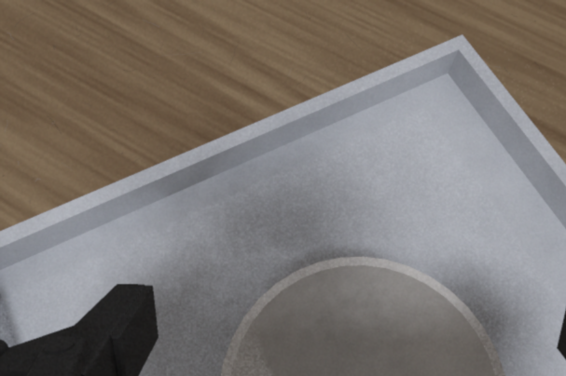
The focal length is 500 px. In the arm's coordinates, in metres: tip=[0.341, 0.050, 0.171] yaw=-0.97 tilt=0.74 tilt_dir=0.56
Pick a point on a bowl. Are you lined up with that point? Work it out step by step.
Bowl: at (362, 364)
Going straight down, the gripper lands at: (329, 355)
Offset right in the picture ≈ 0.011 m
Offset up in the picture ≈ -0.003 m
Picture right, in the arm's axes = (cos(yaw), sin(yaw)) = (cos(-0.97), sin(-0.97)) = (0.565, -0.825)
Picture up, in the arm's axes = (-sin(yaw), cos(yaw)) = (0.825, 0.565)
Move = offset right × picture right + offset up × picture up = 0.011 × (0.565, -0.825) + (-0.003) × (0.825, 0.565) = (0.004, -0.011) m
New position = tip + move = (0.341, 0.050) + (0.004, -0.011) = (0.345, 0.039) m
Length of the move = √(0.004² + (-0.011)²) = 0.012 m
Lined up (within 0.02 m)? 0.012 < 0.02, so yes
